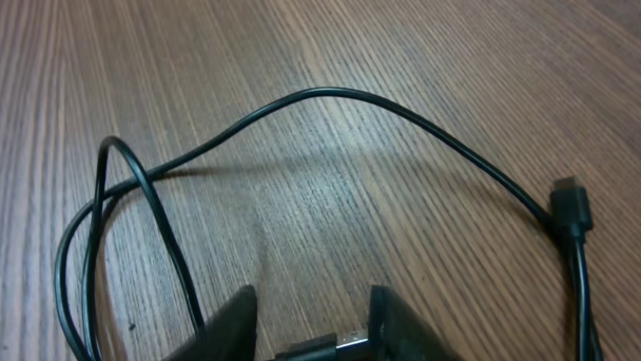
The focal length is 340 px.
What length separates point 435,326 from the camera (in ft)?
0.374

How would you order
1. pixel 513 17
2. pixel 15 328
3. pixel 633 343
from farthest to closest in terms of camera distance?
pixel 513 17
pixel 15 328
pixel 633 343

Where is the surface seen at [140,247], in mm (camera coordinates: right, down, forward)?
(-74, 28, 140)

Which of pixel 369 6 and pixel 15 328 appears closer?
pixel 15 328

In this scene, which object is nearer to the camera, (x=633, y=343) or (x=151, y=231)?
(x=633, y=343)

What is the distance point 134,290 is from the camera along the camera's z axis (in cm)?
13.3

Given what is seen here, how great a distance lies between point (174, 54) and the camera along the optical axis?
7.22 inches

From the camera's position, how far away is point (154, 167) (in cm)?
15.5

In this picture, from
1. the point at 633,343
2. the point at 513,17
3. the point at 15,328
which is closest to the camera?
the point at 633,343

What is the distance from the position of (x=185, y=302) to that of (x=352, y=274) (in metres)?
0.064

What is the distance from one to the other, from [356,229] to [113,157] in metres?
0.119

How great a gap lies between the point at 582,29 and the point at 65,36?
279mm

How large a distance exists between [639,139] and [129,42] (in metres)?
0.248

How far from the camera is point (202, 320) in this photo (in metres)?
0.124

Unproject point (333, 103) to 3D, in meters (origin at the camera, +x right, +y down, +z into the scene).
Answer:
(0.006, -0.035, 0.156)

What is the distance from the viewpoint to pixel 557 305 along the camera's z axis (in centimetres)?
11.2

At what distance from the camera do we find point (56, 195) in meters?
0.156

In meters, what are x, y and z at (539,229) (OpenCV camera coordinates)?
(0.078, 0.018, 0.122)

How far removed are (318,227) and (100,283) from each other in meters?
0.090

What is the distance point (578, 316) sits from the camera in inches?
4.26

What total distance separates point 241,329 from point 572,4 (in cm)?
20.1

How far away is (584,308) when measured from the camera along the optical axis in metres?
0.107

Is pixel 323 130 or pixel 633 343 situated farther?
pixel 323 130
